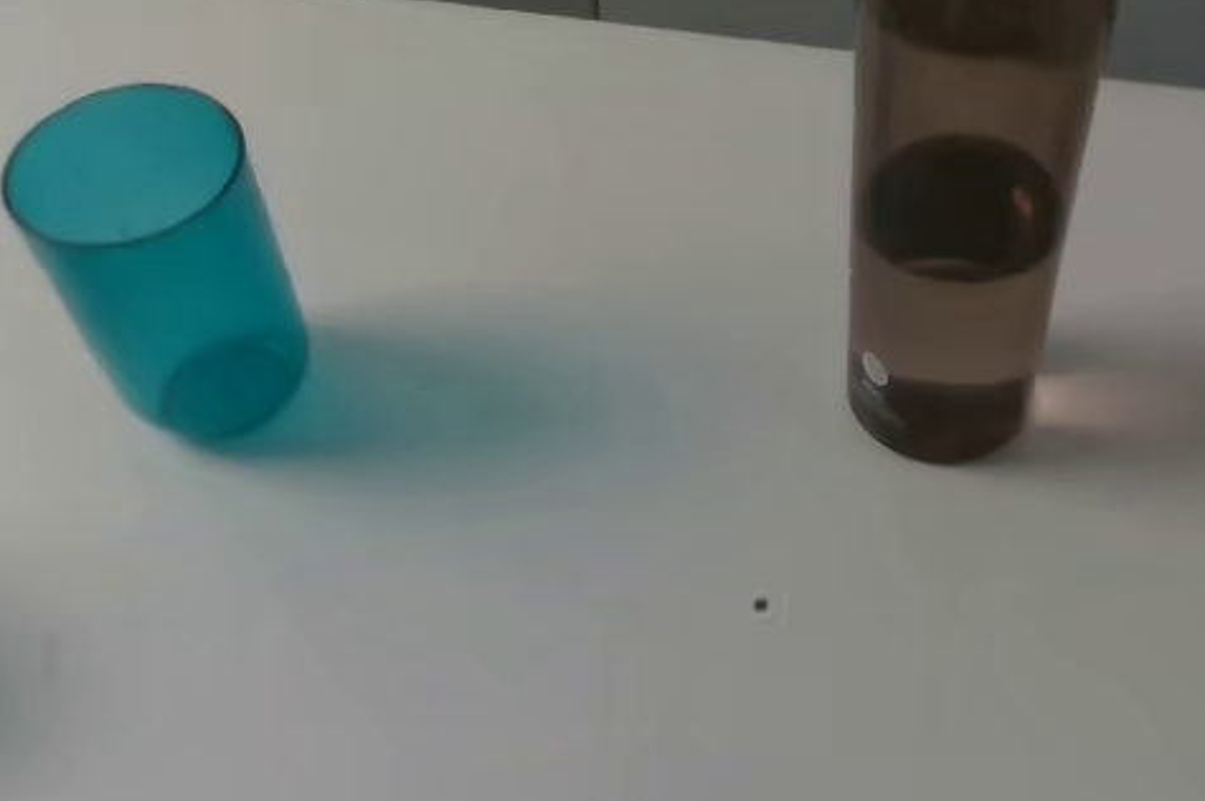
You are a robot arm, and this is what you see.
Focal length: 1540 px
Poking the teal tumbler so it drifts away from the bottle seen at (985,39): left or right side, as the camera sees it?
Right.
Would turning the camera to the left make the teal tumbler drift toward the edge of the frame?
No.
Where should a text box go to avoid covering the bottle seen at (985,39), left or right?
Left.
